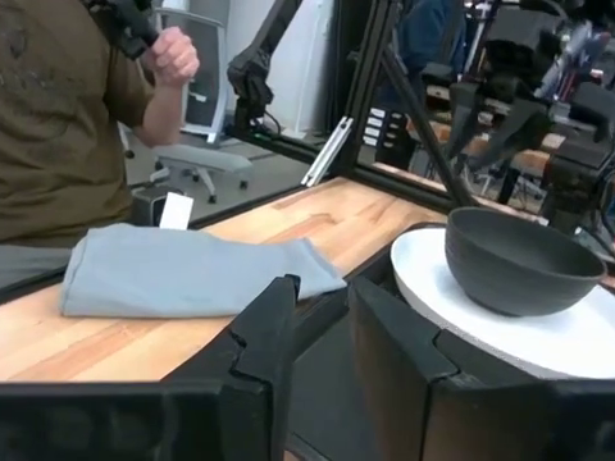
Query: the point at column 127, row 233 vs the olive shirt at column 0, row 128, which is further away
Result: the olive shirt at column 0, row 128
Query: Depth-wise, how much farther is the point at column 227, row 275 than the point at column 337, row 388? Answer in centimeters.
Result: ~9.6 centimeters
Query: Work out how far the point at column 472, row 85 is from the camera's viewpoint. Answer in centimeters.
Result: ~42.1 centimeters
